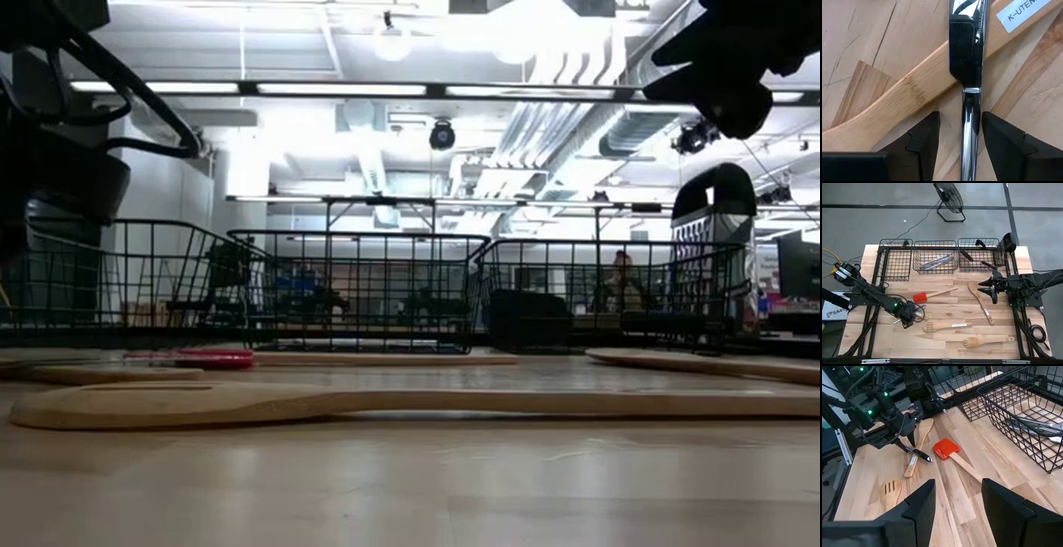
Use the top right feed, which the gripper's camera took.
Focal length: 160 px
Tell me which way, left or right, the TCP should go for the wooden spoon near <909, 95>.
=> left
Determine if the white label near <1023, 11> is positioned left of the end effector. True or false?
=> false
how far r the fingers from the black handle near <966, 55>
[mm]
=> 45
